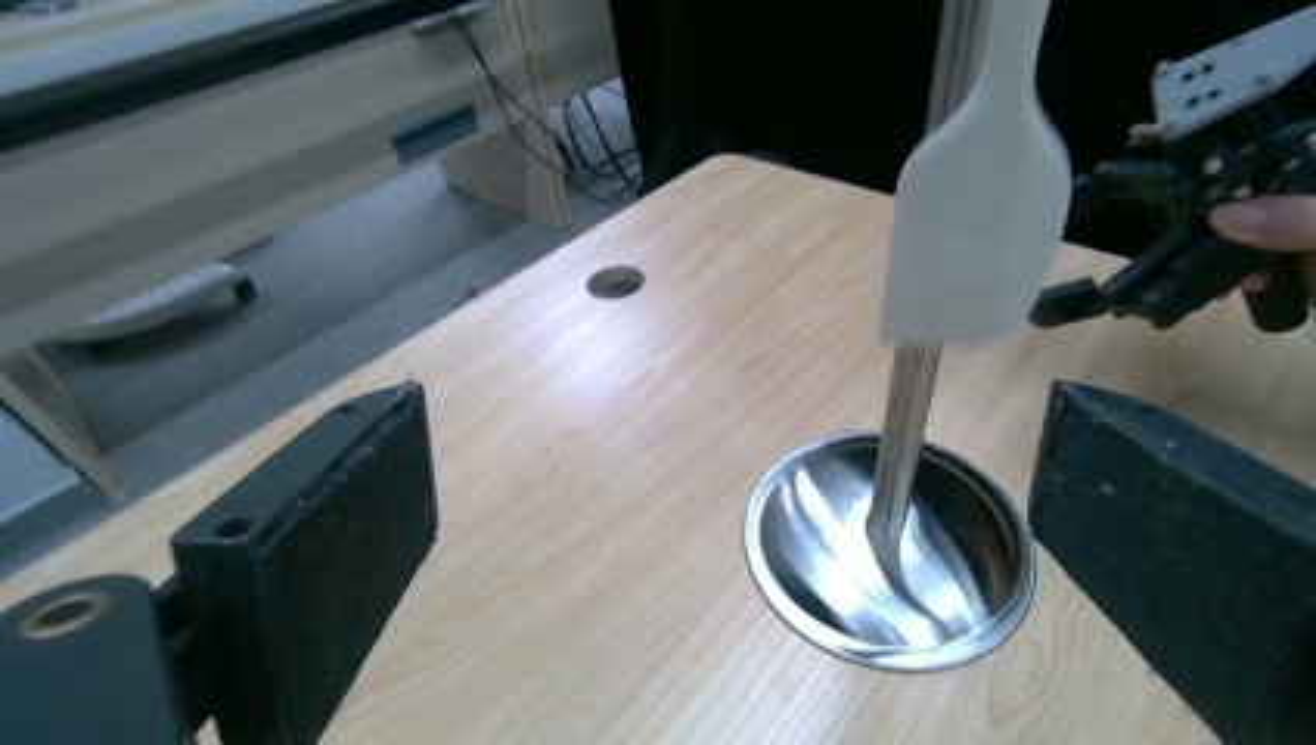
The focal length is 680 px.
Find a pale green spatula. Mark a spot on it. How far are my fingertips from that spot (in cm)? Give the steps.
Where the fingertips would meet: pixel (716, 417), depth ≈ 11.4 cm
Pale green spatula: pixel (985, 178), depth ≈ 17.3 cm
Forward = object depth - fingertip depth = 17.3 - 11.4 = 5.9 cm
Right of the fingertips ≈ 7.5 cm
Down from the fingertips ≈ -5.8 cm
Straight-line distance = √(forward² + right² + down²) = √(5.9² + 7.5² + (-5.8)²) = 11.2 cm
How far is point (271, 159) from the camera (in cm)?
125.5
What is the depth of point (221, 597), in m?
0.06
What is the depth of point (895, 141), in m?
1.44
